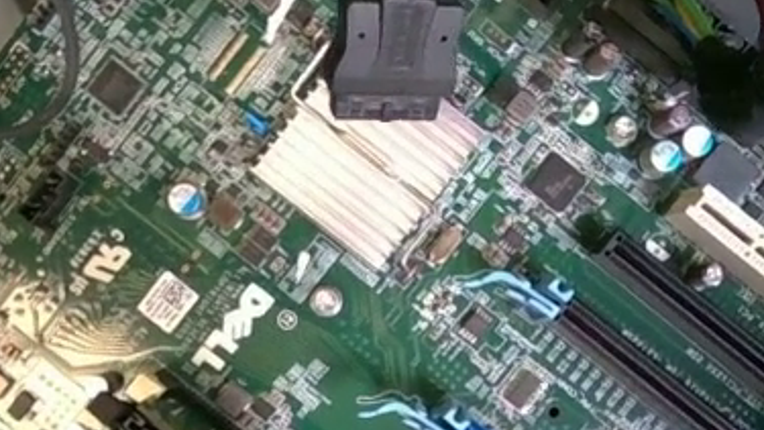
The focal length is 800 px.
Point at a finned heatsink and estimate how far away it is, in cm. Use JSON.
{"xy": [363, 180], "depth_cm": 20.0}
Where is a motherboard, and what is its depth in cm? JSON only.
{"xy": [534, 369], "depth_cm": 21.4}
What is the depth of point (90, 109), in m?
0.213
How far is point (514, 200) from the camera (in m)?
0.212
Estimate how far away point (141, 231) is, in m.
0.214
